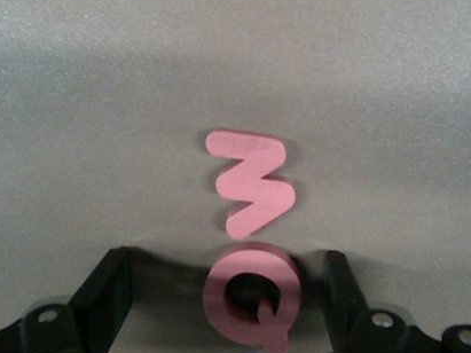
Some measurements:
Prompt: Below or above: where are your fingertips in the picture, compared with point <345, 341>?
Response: Above.

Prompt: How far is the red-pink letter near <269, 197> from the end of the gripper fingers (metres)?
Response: Around 0.045 m.

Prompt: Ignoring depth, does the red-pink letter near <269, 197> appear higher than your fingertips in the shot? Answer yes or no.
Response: Yes.

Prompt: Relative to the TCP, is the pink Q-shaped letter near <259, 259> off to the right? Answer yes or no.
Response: Yes.

